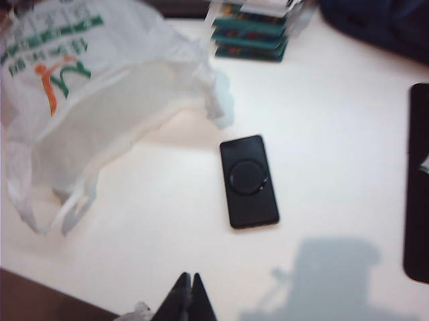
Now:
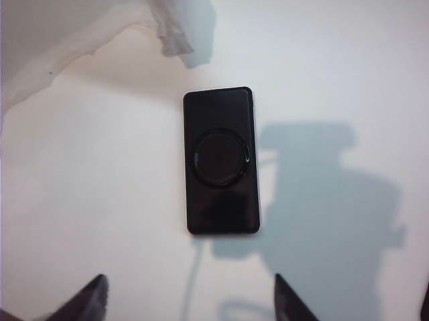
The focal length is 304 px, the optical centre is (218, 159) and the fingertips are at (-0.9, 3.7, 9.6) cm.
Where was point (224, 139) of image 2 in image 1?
[248, 165]
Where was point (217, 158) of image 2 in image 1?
[245, 176]
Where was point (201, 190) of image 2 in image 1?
[237, 198]
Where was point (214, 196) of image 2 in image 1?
[246, 200]
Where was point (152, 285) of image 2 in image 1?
[207, 269]
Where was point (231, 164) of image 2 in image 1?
[255, 179]
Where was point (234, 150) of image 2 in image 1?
[256, 170]
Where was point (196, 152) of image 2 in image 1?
[231, 175]
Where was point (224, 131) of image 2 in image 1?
[248, 160]
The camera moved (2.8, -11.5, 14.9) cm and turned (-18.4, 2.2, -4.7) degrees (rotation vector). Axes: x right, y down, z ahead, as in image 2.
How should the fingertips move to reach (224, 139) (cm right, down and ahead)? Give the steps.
Same point in image 1: (248, 165)
Lens distortion: small
With the camera's turn undone = (248, 165) rotated by (18.4, -2.2, 4.7) degrees = (241, 67)
Disparity in y = 67 - 139 = -72 px
Pixels from centre = 67 - 159 = -92 px
Depth = (focal length * move down - pixels from centre * move ahead) / disparity = (304 * (-11.5) - (-92) * 14.9) / (-72) = (-3496 - (-1370.8)) / (-72) = -2125.2 / (-72) = 29.5 cm
Right of the camera = (x - centre x) * depth / focal length = (224 - 218) * 29.5 / 304 = 0.6 cm
Down from the camera = (y - centre y) * depth / focal length = (139 - 159) * 29.5 / 304 = -1.9 cm
From the fingertips = (right, down, depth) - fingertips = (0.6, -1.9, 29.5) - (-0.9, 3.7, 9.6) = (1.5, -5.6, 19.9) cm
Between the fingers? no
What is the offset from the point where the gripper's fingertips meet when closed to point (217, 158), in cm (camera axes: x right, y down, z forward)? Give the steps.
Same point in image 1: (245, 176)
Lens distortion: small
With the camera's turn undone = (245, 176) rotated by (18.4, -2.2, 4.7) degrees = (236, 78)
Disparity in y = 78 - 158 = -80 px
Pixels from centre = 78 - 159 = -81 px
Depth = (focal length * move down - pixels from centre * move ahead) / disparity = (304 * (-11.5) - (-81) * 14.9) / (-80) = (-3496 - (-1206.9)) / (-80) = -2289.1 / (-80) = 28.6 cm
Right of the camera = (x - centre x) * depth / focal length = (217 - 218) * 28.6 / 304 = -0.1 cm
Down from the camera = (y - centre y) * depth / focal length = (158 - 159) * 28.6 / 304 = -0.1 cm
From the fingertips = (right, down, depth) - fingertips = (-0.1, -0.1, 28.6) - (-0.9, 3.7, 9.6) = (0.8, -3.8, 19.0) cm
Between the fingers? no
